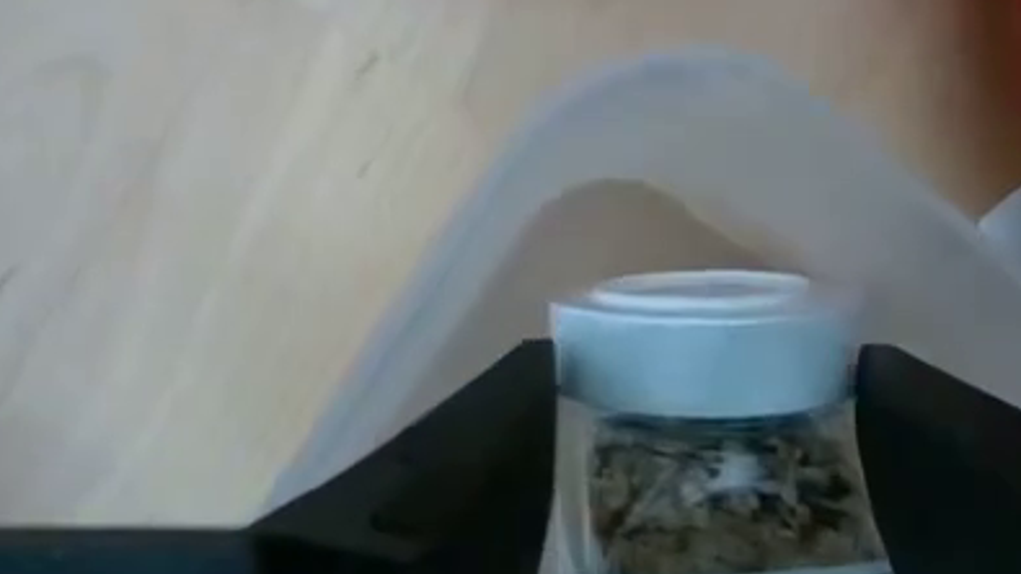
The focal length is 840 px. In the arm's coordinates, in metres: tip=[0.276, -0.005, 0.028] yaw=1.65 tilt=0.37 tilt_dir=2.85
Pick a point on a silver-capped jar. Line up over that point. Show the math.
Silver-capped jar: pixel (712, 443)
Where the gripper would land: (687, 384)
Error right in the picture ≈ -0.001 m
Error up in the picture ≈ -0.004 m
Picture right, in the arm's axes = (cos(yaw), sin(yaw)) = (cos(1.65), sin(1.65)) = (-0.079, 0.997)
Picture up, in the arm's axes = (-sin(yaw), cos(yaw)) = (-0.997, -0.079)
Move = error right * picture right + error up * picture up = -0.001 * (-0.079, 0.997) + (-0.004) * (-0.997, -0.079) = (0.004, -0.001) m
Goal = tip + move = (0.276, -0.005) + (0.004, -0.001) = (0.280, -0.006) m
Length of the move = sqrt(0.004^2 + (-0.001)^2) = 0.004 m
Lined up before the move (within 0.02 m)? 0.004 < 0.02, so yes
